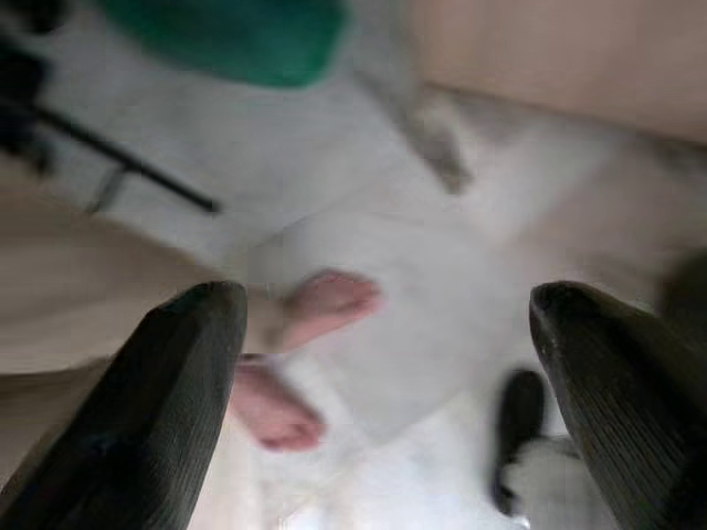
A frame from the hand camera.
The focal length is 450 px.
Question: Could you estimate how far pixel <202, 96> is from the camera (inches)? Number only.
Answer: 33.1

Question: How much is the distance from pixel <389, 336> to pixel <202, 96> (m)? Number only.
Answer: 0.573

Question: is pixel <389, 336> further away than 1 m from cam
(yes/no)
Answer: No

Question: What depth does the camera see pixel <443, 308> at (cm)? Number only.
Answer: 66.0

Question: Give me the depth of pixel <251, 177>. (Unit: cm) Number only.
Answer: 81.6

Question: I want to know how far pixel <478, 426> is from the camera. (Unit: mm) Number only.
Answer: 629

